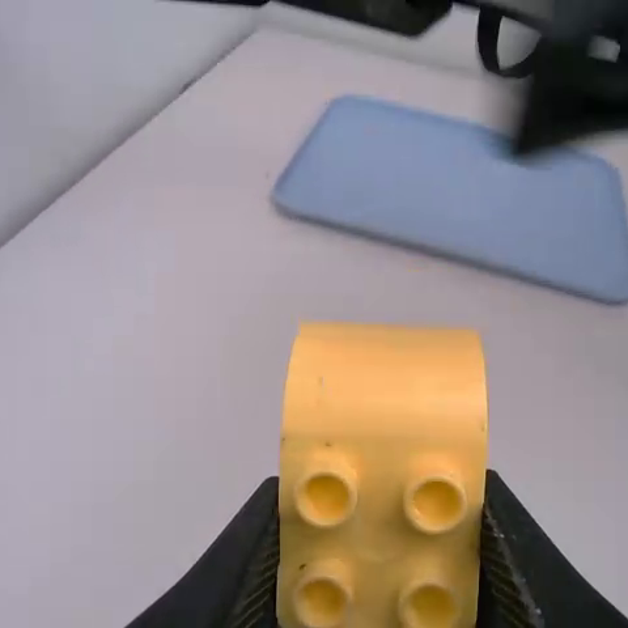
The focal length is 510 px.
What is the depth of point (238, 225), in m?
0.487
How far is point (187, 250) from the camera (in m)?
0.455
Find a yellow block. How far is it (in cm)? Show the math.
Pixel: (385, 412)
Opposite edges: (281, 474), (483, 481)
Size in pixels = sqrt((483 - 281)**2 + (481 - 474)**2) = 202 px
Physical size ~ 3.1 cm
Distance = focal length * physical size / size in pixels = 510 * 3.1 / 202 = 7.8 cm
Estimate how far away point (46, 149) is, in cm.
47.0
